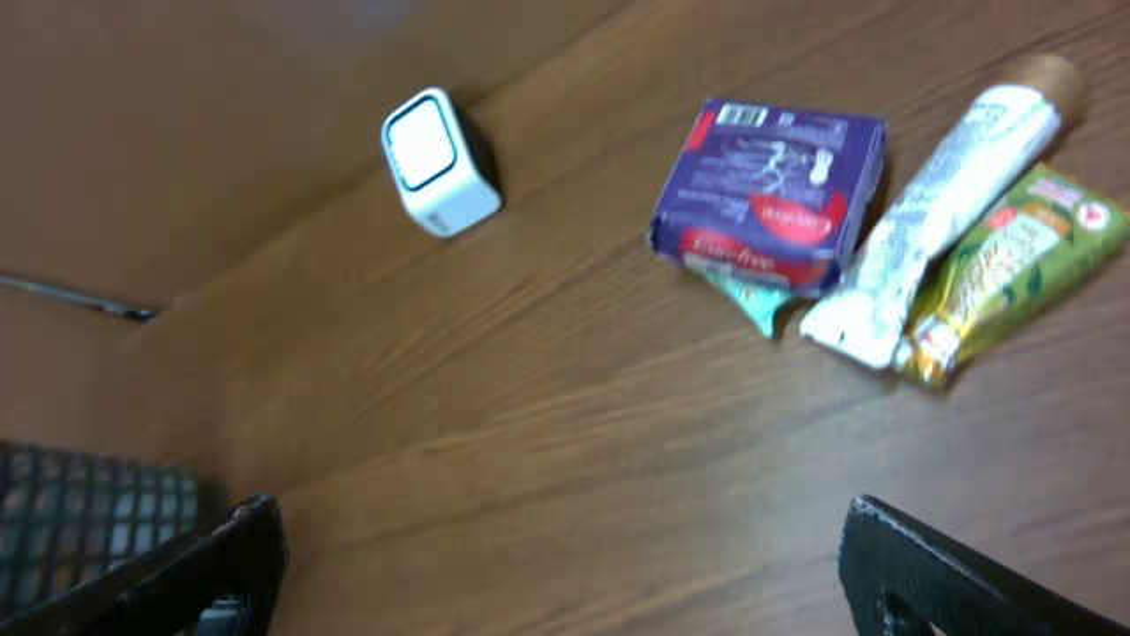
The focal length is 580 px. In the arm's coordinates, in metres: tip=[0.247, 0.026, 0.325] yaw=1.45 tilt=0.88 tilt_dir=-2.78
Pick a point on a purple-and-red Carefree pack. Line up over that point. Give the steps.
Purple-and-red Carefree pack: at (774, 175)
Going straight down, the gripper lands at: (818, 513)
Error right in the picture ≈ 0.009 m (measured in the arm's xy plane; from this camera angle, the point appears left of the landing spot)
Error up in the picture ≈ 0.209 m
Picture right, in the arm's axes = (cos(yaw), sin(yaw)) = (cos(1.45), sin(1.45)) = (0.121, 0.993)
Picture up, in the arm's axes = (-sin(yaw), cos(yaw)) = (-0.993, 0.121)
Move = error right * picture right + error up * picture up = 0.009 * (0.121, 0.993) + 0.209 * (-0.993, 0.121) = (-0.206, 0.034) m
Target = tip + move = (0.247, 0.026) + (-0.206, 0.034) = (0.041, 0.060) m
Distance to move = sqrt((-0.206)^2 + 0.034^2) = 0.209 m
Lined up before moving (within 0.02 m)? 0.209 >= 0.02, so no
